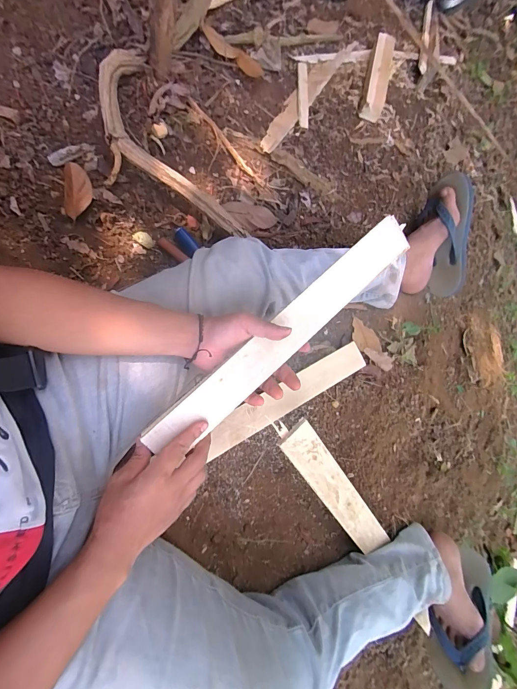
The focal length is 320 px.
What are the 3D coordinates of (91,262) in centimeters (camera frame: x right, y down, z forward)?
(-28.6, -14.1, 55.1)

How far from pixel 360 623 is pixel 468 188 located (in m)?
0.79

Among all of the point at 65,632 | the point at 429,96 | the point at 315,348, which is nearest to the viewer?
the point at 65,632

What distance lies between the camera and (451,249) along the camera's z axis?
2.239 ft

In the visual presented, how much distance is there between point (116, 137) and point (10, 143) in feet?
0.55

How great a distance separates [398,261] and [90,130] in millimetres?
606

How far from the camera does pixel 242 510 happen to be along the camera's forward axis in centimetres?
51.4

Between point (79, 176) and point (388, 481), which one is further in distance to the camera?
point (388, 481)

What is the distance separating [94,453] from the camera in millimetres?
366

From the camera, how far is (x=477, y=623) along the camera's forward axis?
0.57 meters

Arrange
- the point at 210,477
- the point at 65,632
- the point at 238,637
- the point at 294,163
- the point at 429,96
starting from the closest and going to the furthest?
the point at 65,632 → the point at 238,637 → the point at 210,477 → the point at 294,163 → the point at 429,96

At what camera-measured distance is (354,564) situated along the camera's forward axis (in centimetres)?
51.2

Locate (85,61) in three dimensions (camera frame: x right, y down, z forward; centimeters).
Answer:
(-31.2, -50.8, 57.7)

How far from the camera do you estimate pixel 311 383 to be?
0.57 meters

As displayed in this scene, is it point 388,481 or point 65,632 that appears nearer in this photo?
point 65,632

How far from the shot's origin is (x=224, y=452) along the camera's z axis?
0.53 m

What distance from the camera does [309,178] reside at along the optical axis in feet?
2.29

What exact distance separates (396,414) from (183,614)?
1.594 feet

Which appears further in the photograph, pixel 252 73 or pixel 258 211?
pixel 252 73

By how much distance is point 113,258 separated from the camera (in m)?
0.56

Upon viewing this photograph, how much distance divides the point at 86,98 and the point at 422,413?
88.8cm

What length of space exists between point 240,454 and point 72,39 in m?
0.78

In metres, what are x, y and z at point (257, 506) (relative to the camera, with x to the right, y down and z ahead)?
(-0.002, 0.264, 0.522)
